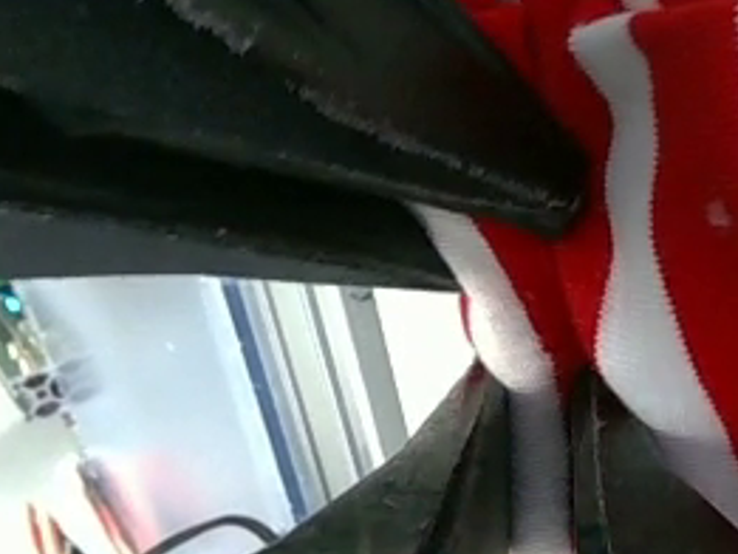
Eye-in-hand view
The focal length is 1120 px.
> Find the depth of the spot at column 521, row 111. Report lengths in centimeters. Just the number.
11.7
> Give the depth of the spot at column 479, row 484 relative to the camera. Report lengths in centimeters. Just the number.
11.9
> distance from camera to the spot at column 595, row 301? Report lengths in centimeters. Just the number.
12.3
> camera distance: the spot at column 688, row 513 less than the spot at column 564, row 329?
Yep.
> is the camera less than 30 cm away from the spot at column 544, row 544
Yep.
> Is the spot at column 521, row 515 at less than 7 cm from the camera?
Nope.
